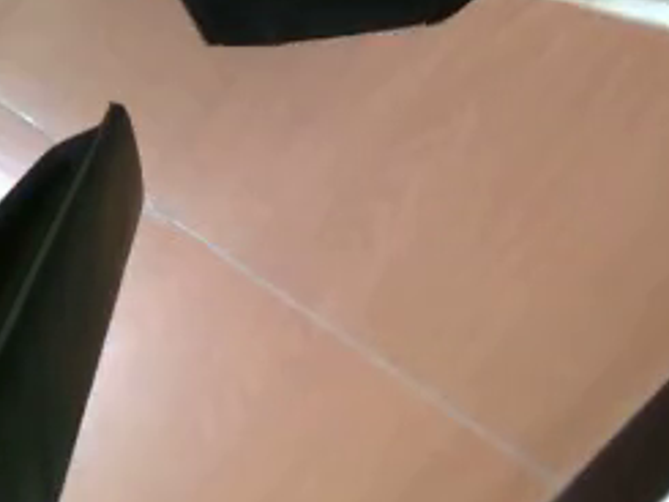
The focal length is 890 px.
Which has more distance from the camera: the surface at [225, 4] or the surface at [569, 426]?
The surface at [569, 426].

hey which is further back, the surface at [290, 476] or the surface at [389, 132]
The surface at [290, 476].

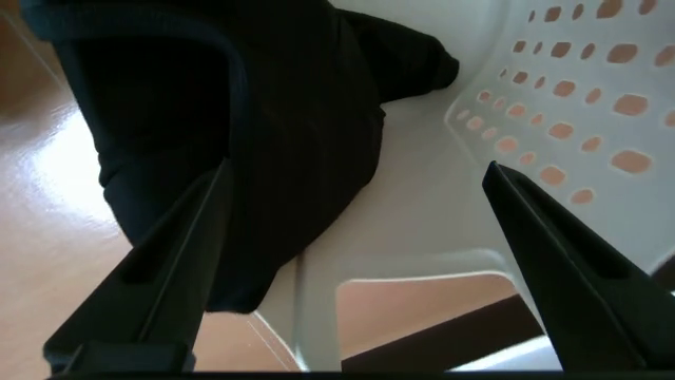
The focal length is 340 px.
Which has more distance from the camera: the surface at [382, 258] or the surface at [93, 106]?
The surface at [382, 258].

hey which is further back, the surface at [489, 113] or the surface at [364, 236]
The surface at [489, 113].

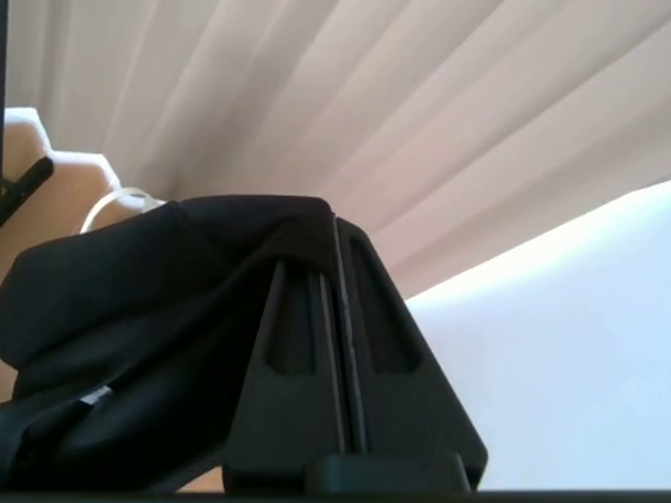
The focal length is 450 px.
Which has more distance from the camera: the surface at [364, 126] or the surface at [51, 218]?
The surface at [51, 218].

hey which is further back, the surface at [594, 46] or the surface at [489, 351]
The surface at [489, 351].

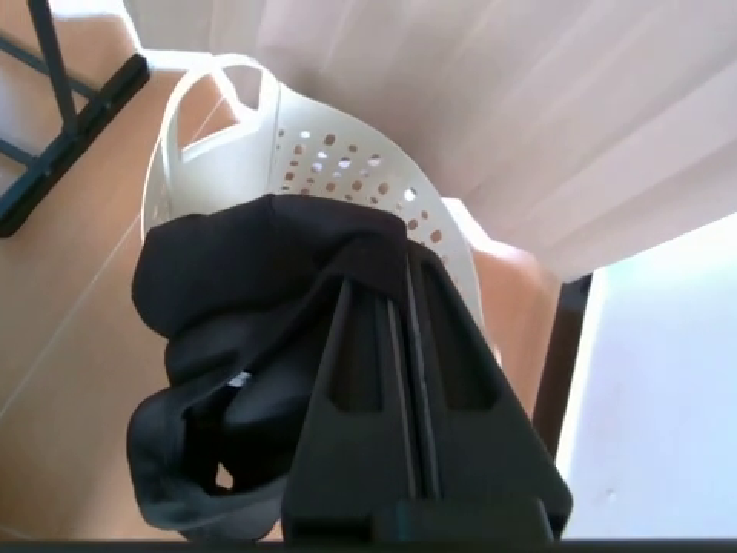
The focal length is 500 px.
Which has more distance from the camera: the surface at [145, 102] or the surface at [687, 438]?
The surface at [145, 102].

